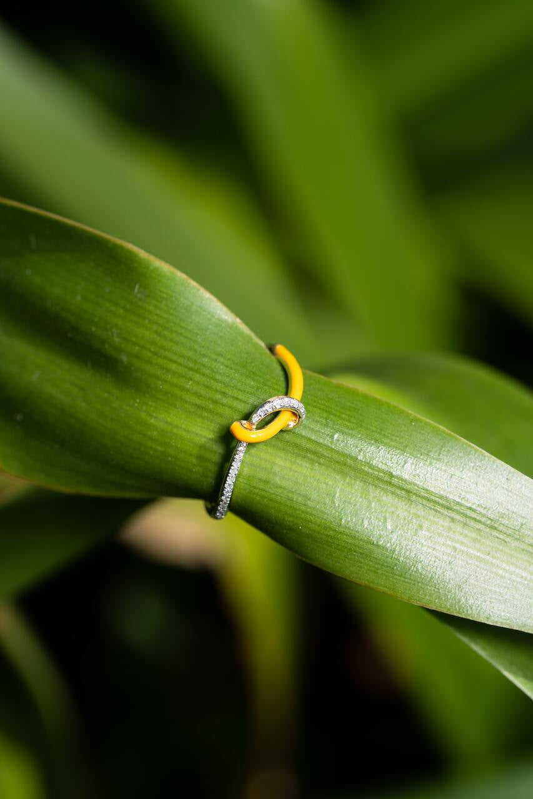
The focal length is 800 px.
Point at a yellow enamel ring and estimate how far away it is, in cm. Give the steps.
Pixel: (265, 432)
Endpoints: (211, 515), (299, 365)
Size in the image = √((299 − 211)² + (515 − 365)²) = 174 px
Physical size ≈ 1.9 cm
Depth = focal length × physical size / size in the image = 800 × 1.9 / 174 = 8.7 cm
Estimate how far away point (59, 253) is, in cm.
9.2
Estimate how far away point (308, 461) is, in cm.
8.8
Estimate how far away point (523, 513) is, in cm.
8.6
